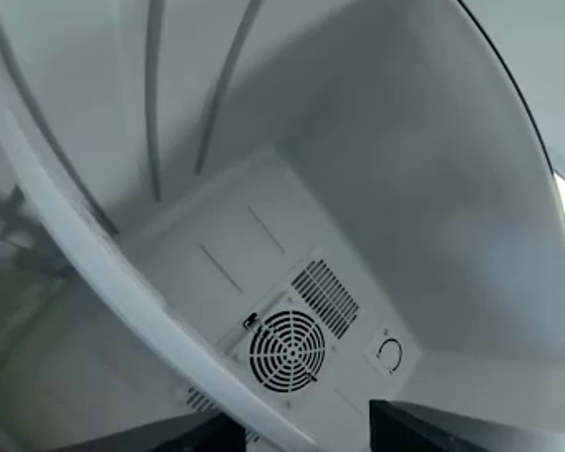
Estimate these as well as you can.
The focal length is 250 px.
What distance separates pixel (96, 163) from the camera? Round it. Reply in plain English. 4 inches from the camera.
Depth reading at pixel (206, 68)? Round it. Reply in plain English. Close to 4 inches.
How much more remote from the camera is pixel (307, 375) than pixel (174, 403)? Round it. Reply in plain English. That's about 2 inches.
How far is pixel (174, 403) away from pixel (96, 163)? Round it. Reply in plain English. Approximately 7 inches.
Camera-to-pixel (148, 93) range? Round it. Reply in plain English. Approximately 4 inches.
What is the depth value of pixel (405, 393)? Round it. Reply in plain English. 10 inches, roughly.
